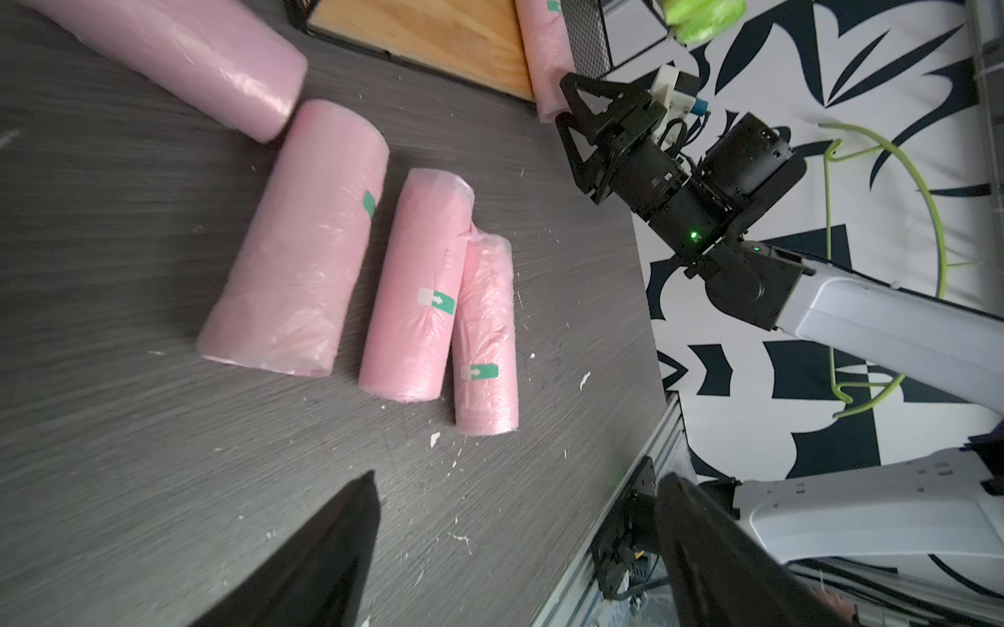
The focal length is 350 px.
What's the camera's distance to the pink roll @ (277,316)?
15.2 cm
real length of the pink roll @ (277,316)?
13.2 cm
